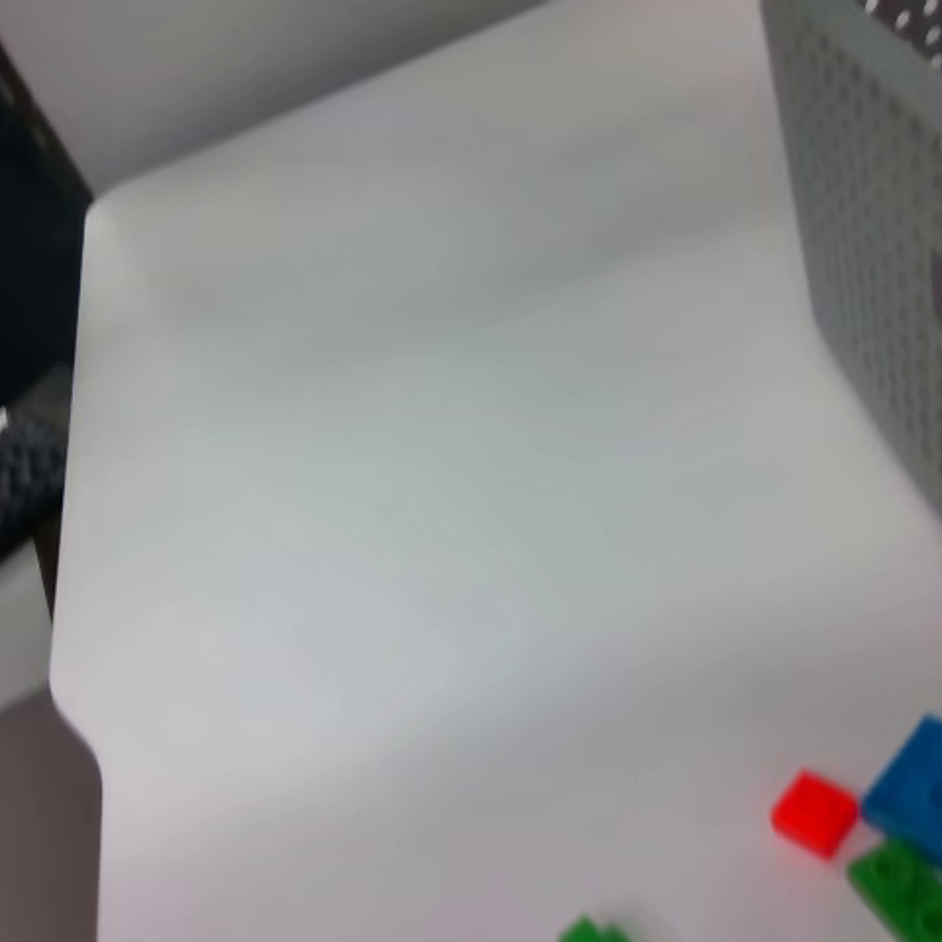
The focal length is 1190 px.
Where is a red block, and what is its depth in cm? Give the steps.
Pixel: (813, 809)
Edges: (798, 844), (832, 784)
Size in the image = sqrt((832 - 798)^2 + (844 - 784)^2) = 69 px
True size: about 1.8 cm
Distance from the camera = focal length * true size / size in the image = 1190 * 1.8 / 69 = 31.0 cm
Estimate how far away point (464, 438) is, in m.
0.454
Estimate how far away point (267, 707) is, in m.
0.397
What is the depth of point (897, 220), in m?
0.278
